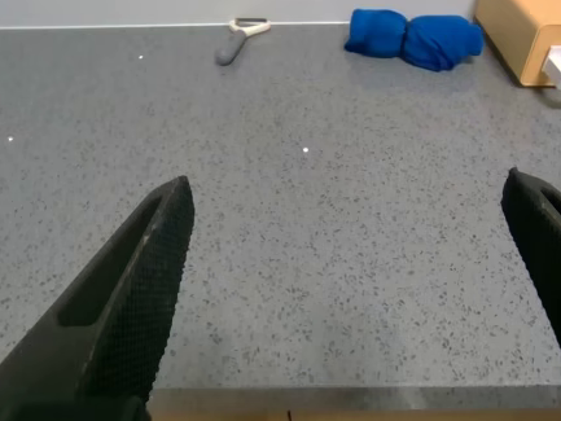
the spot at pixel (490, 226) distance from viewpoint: 33.7 centimeters
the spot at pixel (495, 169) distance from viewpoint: 38.6 centimeters
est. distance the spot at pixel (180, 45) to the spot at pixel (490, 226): 49.1 centimeters
